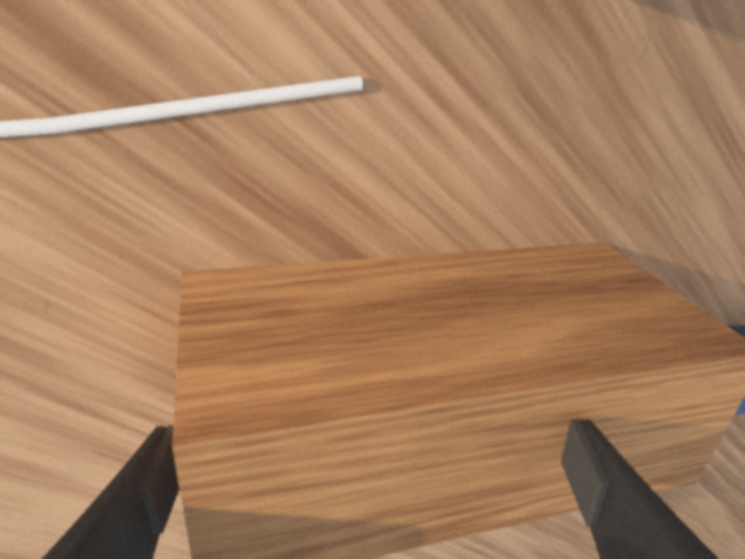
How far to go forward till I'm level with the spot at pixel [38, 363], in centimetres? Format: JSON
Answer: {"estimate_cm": 3.2}
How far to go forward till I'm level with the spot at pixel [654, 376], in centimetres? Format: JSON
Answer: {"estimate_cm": 0.6}
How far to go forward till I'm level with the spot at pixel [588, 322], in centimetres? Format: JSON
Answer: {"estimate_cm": 2.7}
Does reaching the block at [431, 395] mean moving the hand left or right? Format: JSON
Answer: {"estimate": "right"}
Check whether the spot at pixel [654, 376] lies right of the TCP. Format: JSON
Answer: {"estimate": true}
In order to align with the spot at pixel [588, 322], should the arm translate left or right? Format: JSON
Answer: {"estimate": "right"}
